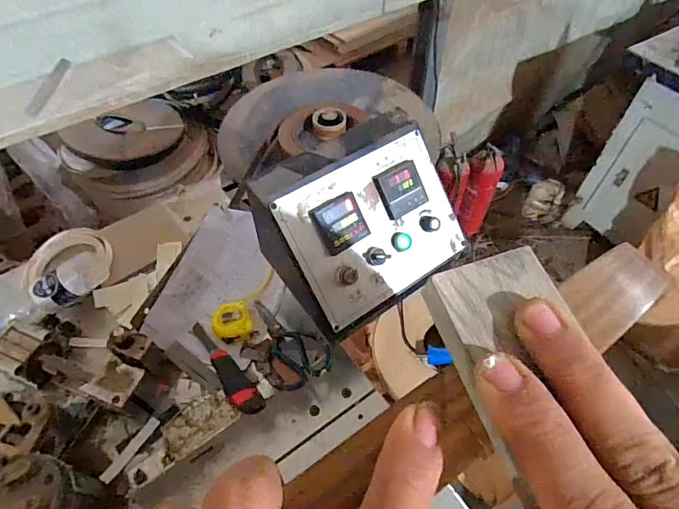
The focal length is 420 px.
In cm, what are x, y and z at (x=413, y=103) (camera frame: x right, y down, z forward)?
(20.5, -41.8, 117.3)

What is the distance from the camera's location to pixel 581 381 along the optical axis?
13.0 centimetres

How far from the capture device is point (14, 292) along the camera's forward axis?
2.763 ft

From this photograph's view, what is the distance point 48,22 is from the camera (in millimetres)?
814

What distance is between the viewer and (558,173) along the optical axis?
2.128 meters

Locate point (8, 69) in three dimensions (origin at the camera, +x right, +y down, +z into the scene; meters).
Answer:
(-0.645, -0.360, 0.826)

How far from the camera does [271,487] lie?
0.122m

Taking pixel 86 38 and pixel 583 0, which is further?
pixel 583 0

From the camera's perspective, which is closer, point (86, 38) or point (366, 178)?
point (366, 178)

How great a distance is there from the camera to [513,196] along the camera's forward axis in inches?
80.75

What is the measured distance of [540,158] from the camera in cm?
212.9

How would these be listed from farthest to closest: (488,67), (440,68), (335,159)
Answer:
(488,67) > (440,68) > (335,159)

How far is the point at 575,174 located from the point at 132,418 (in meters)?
2.133

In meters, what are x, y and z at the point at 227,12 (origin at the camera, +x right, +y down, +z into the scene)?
(-0.250, -0.543, 0.952)

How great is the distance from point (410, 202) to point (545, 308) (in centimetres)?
52.2

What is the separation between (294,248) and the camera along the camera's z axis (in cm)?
60.1

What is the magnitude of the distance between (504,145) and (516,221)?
361mm

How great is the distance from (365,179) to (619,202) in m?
1.430

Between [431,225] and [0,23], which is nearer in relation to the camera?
[431,225]

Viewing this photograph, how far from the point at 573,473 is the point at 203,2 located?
1071 millimetres

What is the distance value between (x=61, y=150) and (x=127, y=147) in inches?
9.29

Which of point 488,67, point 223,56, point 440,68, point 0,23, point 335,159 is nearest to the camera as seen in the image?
point 335,159

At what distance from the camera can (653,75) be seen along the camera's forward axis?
1.313 metres
